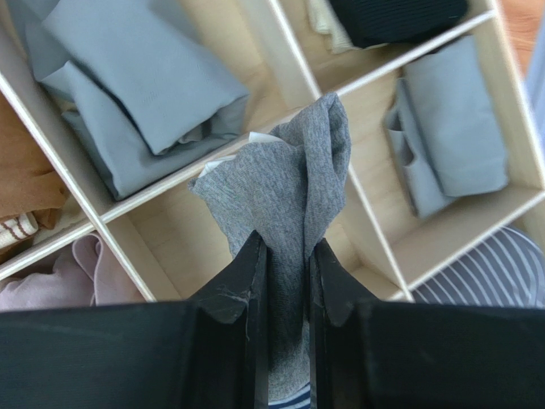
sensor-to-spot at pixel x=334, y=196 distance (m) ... 0.126
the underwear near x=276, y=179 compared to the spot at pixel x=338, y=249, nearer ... underwear near x=276, y=179
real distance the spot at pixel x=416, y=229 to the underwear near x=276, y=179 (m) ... 0.160
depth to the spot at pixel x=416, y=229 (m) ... 0.246
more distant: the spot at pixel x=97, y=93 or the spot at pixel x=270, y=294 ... spot at pixel x=97, y=93
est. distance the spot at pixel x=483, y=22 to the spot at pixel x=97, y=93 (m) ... 0.198
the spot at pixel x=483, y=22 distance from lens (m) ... 0.190
